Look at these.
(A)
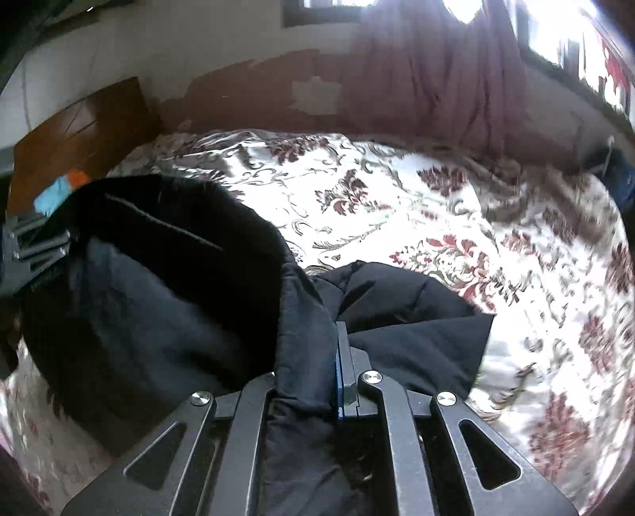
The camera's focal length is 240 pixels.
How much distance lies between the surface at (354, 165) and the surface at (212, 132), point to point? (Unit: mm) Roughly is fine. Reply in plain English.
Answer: approx 629 millimeters
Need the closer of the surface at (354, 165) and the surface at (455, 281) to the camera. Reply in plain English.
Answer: The surface at (455, 281) sits closer.
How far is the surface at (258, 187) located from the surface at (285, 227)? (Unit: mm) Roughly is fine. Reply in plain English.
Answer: I'd say 124 millimeters.
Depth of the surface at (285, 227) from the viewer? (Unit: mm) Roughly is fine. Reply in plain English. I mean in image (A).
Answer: 418 millimeters, roughly.
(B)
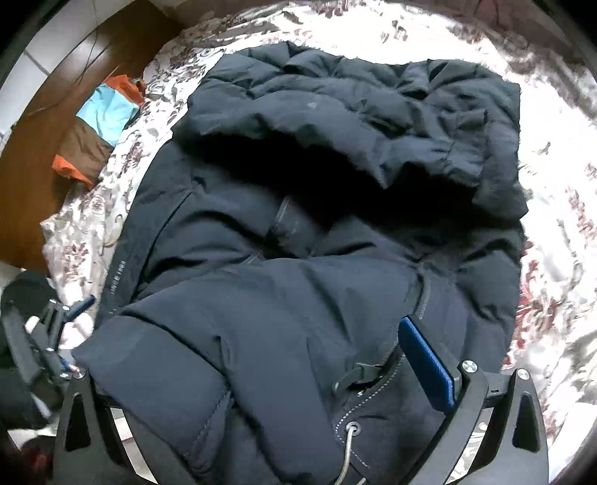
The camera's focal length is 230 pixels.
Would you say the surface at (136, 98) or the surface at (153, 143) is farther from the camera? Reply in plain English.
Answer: I'd go with the surface at (136, 98).
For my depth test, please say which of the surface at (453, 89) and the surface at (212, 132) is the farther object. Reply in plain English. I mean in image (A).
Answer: The more distant is the surface at (212, 132).
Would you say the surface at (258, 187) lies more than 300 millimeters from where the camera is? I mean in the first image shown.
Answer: Yes.
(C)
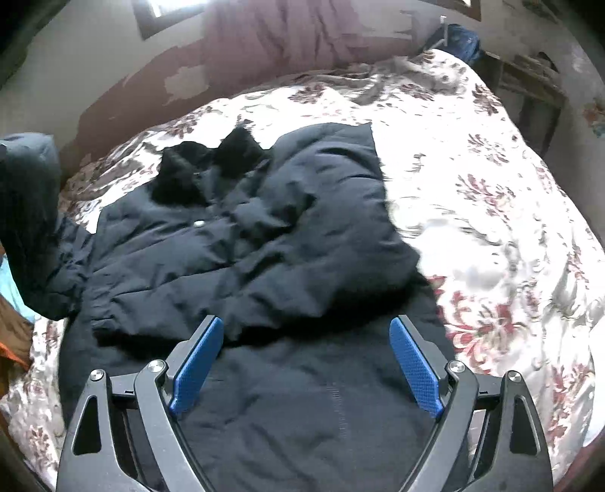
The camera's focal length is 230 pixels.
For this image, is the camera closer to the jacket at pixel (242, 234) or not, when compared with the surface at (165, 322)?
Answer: No.
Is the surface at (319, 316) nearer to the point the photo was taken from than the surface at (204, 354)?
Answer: No.
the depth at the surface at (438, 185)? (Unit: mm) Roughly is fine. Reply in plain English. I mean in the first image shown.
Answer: Depth: 526 millimeters.
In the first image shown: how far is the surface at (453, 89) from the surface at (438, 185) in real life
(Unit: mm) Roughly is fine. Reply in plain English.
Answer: Around 391 millimeters.
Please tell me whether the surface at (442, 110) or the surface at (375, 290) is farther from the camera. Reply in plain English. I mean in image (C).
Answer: The surface at (442, 110) lies farther out.
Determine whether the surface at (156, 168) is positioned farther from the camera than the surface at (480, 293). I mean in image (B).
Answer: Yes.
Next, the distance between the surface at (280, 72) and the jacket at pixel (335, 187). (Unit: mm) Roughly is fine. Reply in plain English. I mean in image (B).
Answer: Estimated: 220 millimeters.
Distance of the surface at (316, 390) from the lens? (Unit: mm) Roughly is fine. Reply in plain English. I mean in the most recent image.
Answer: Its depth is about 176 millimeters.
